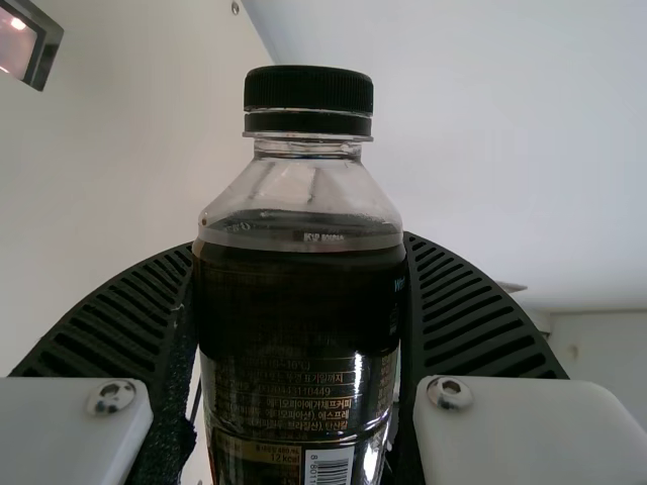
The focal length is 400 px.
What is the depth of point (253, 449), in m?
0.103
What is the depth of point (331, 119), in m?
0.102
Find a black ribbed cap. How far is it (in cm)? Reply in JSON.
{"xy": [342, 91], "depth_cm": 10.2}
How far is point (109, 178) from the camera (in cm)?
35.0
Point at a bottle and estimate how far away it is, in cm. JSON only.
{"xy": [299, 273], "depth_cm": 9.4}
